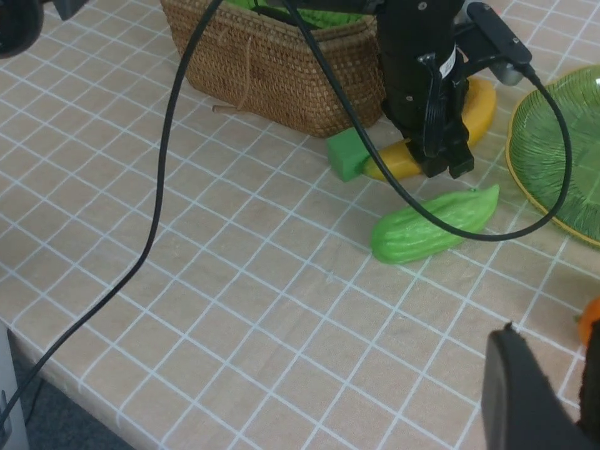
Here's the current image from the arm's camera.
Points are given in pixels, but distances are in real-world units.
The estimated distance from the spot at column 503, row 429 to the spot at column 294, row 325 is 43.0 cm.
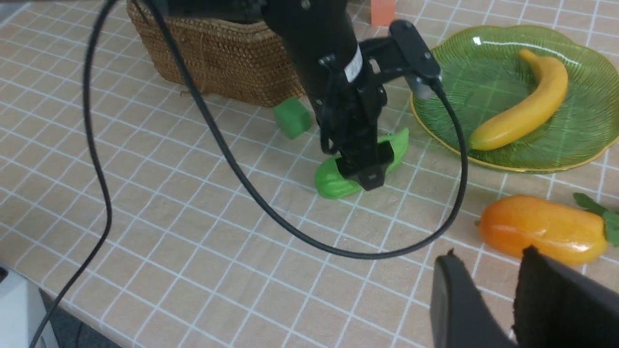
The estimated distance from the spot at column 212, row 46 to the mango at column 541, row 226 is 43.6 cm.
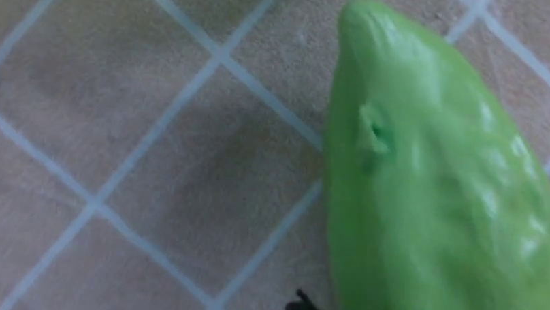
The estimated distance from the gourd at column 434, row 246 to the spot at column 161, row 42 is 8.2 cm.
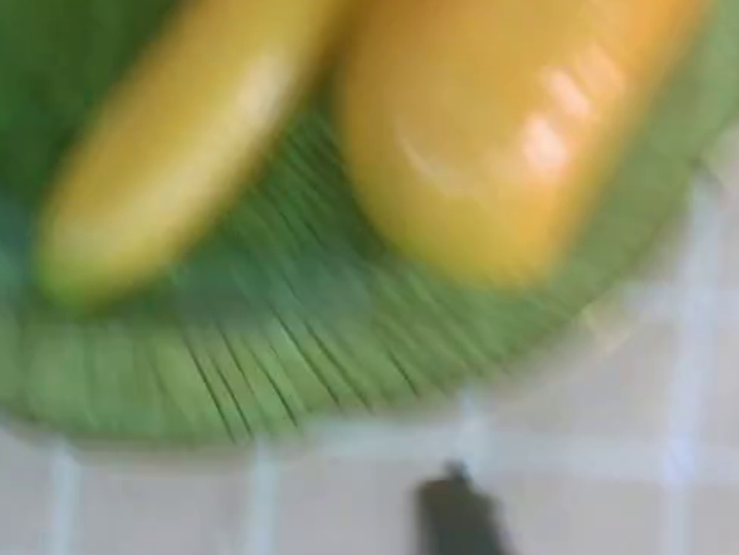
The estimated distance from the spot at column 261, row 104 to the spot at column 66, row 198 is 4.9 cm.
